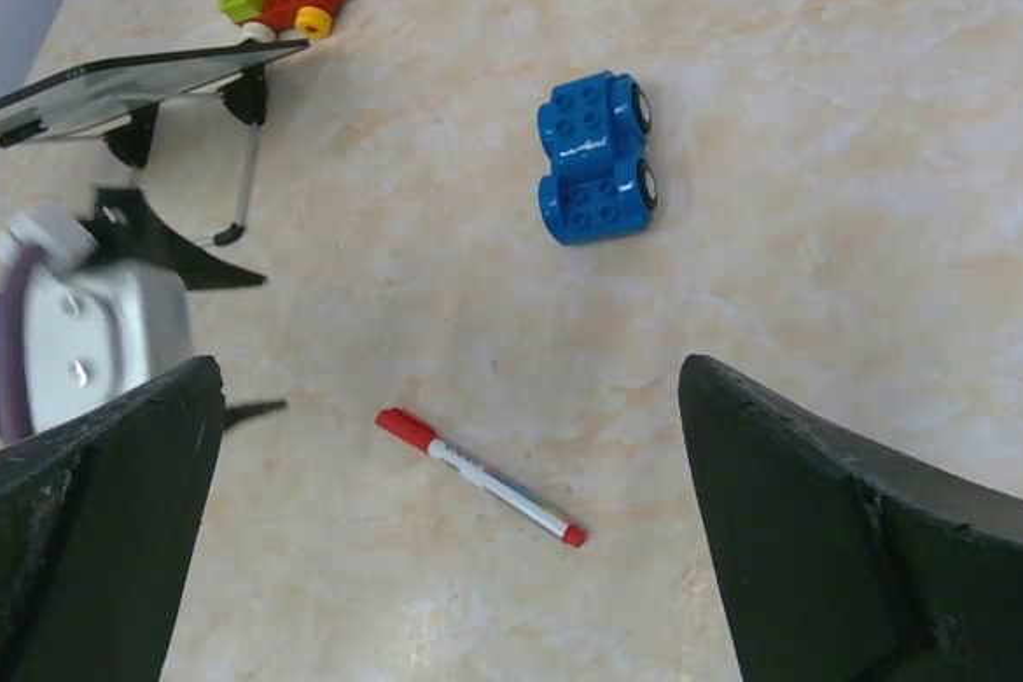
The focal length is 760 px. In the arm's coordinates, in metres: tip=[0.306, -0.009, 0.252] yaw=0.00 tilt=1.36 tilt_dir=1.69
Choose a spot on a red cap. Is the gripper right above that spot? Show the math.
Red cap: pixel (397, 420)
Going straight down, the gripper lands at: (723, 521)
Error right in the image ~ -0.172 m
Error up in the image ~ 0.066 m
Image right, in the arm's axes = (cos(yaw), sin(yaw)) = (cos(0.00), sin(0.00)) = (1.000, 0.000)
Image up, in the arm's axes = (-sin(yaw), cos(yaw)) = (0.000, 1.000)
Move = error right * image right + error up * image up = -0.172 * (1.000, 0.000) + 0.066 * (0.000, 1.000) = (-0.172, 0.066) m
Goal = tip + move = (0.306, -0.009) + (-0.172, 0.066) = (0.134, 0.057) m
Length of the move = sqrt((-0.172)**2 + 0.066**2) = 0.184 m
Lined up (within 0.02 m)? 0.184 >= 0.02, so no
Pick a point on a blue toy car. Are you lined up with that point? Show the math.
Blue toy car: pixel (598, 187)
Going straight down, the gripper lands at: (723, 521)
Error right in the image ~ -0.036 m
Error up in the image ~ 0.171 m
Image right, in the arm's axes = (cos(yaw), sin(yaw)) = (cos(0.00), sin(0.00)) = (1.000, 0.000)
Image up, in the arm's axes = (-sin(yaw), cos(yaw)) = (0.000, 1.000)
Move = error right * image right + error up * image up = -0.036 * (1.000, 0.000) + 0.171 * (0.000, 1.000) = (-0.036, 0.171) m
Goal = tip + move = (0.306, -0.009) + (-0.036, 0.171) = (0.270, 0.162) m
Length of the move = sqrt((-0.036)**2 + 0.171**2) = 0.175 m
Lined up (within 0.02 m)? 0.175 >= 0.02, so no
